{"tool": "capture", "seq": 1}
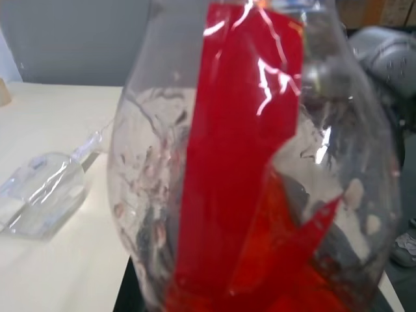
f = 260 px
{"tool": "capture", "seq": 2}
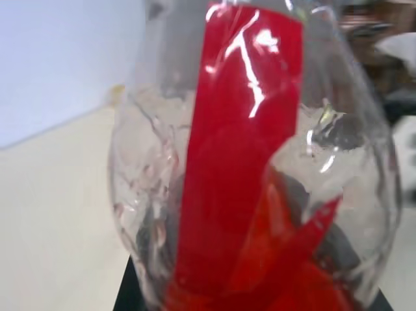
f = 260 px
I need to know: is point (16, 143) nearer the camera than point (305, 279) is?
no
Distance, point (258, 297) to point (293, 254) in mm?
17 mm
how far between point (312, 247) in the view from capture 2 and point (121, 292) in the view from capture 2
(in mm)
56 mm
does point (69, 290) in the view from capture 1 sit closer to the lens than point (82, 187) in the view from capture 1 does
yes
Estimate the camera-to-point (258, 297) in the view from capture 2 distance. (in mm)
64 mm
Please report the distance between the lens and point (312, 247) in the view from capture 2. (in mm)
78 mm
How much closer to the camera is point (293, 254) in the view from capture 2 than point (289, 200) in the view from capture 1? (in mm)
43 mm
